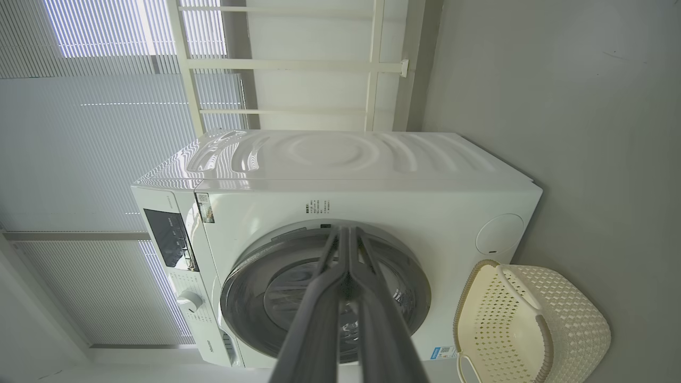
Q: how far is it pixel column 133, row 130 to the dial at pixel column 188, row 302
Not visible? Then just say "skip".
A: 1.246 m.
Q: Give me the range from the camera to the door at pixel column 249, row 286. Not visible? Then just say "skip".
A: 0.544 m.
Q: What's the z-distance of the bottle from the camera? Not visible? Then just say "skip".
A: skip
